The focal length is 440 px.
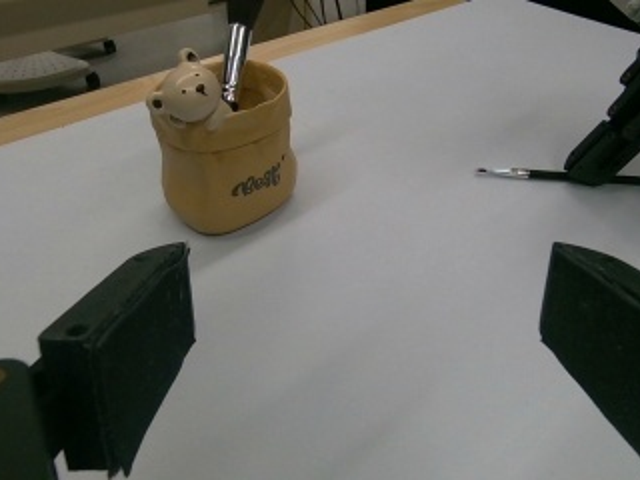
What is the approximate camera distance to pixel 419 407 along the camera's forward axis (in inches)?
7.56

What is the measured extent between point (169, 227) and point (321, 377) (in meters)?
0.141

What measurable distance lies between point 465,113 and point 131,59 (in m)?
1.924

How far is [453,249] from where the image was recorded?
26.1 cm

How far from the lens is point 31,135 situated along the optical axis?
15.32 inches

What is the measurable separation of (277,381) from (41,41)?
1.397 metres

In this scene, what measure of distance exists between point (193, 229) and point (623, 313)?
243mm

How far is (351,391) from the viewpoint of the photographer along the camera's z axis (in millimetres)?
198

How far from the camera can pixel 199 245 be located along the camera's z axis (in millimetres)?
265

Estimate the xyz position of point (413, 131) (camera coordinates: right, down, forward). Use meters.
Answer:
(0.076, -0.089, 0.355)

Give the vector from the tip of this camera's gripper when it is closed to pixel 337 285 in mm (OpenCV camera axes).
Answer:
(-1, 18, 129)

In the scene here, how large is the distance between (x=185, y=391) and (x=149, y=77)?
1.280 feet

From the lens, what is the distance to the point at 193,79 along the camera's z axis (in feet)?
0.660

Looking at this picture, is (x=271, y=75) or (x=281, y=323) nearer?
(x=281, y=323)

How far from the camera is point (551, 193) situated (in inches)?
11.75

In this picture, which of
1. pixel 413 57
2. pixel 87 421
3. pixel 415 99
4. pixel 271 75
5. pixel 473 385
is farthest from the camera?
pixel 413 57

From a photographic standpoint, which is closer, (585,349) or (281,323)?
(585,349)

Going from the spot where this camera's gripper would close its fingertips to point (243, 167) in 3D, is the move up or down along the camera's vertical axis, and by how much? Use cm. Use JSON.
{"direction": "up", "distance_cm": 4.8}

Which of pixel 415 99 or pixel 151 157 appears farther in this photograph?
pixel 415 99

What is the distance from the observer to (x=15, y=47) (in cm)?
117.0

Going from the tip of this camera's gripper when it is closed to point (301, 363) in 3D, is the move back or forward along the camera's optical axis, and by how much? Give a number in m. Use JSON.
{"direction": "forward", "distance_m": 0.095}

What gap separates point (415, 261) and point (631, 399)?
183 millimetres

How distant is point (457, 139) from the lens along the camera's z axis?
0.347 metres

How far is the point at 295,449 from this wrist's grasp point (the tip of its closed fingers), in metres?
0.106

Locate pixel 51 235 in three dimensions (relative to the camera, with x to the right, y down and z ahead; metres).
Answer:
(-0.169, -0.003, 0.273)

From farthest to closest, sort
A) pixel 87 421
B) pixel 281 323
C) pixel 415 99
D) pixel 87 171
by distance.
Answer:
pixel 415 99 > pixel 87 171 > pixel 281 323 > pixel 87 421

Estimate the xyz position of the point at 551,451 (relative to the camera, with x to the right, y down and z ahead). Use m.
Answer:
(0.096, 0.088, 0.178)
